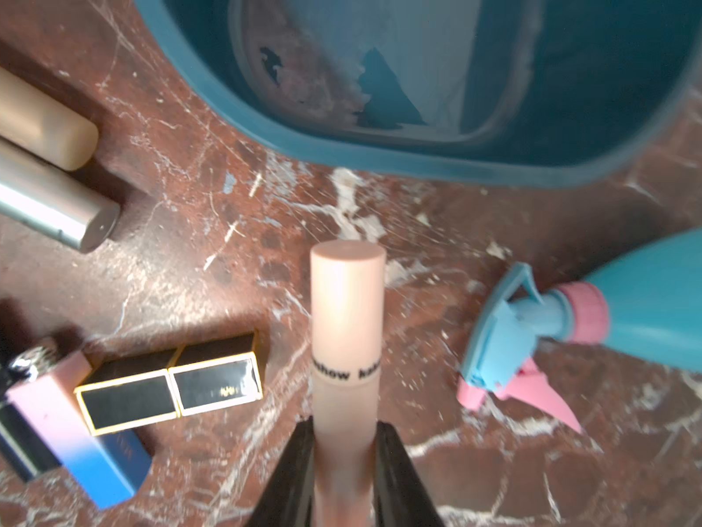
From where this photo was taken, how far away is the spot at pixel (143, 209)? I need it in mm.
Depth: 129mm.

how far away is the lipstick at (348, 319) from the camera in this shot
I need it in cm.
I'd estimate 7.0cm.

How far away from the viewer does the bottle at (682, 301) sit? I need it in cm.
Depth: 14.5cm.

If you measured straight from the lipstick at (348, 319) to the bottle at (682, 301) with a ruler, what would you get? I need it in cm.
It comes to 17.4cm.

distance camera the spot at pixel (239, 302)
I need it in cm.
It's roughly 14.9cm from the lens.

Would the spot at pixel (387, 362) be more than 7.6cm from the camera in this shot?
Yes

